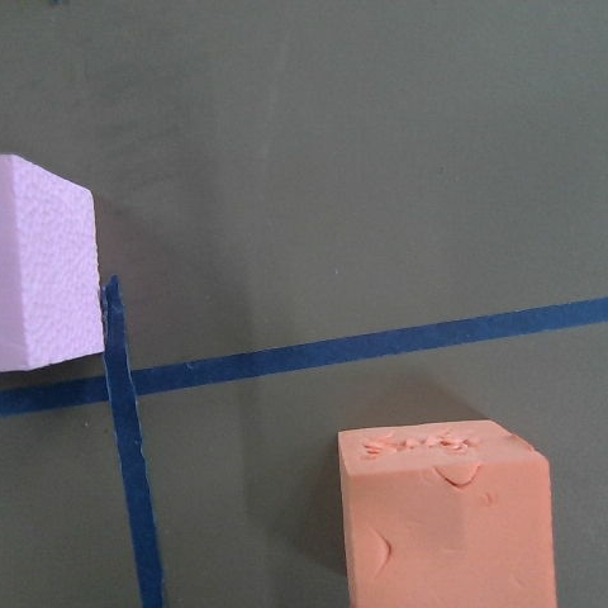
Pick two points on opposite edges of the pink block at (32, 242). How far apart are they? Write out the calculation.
True span: about 5.9 cm
Edges: (32, 164), (32, 367)
Span in pixels = 367 - 164 = 203 px
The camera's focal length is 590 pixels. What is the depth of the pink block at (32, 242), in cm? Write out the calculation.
Depth = focal length * true span / span in pixels = 590 * 5.9 / 203 = 17.1 cm
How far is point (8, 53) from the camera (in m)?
0.22
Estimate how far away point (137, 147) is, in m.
0.22
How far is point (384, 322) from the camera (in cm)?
23.4
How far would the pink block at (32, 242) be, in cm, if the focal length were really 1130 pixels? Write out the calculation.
Depth = focal length * true span / span in pixels = 1130 * 5.9 / 203 = 32.8 cm
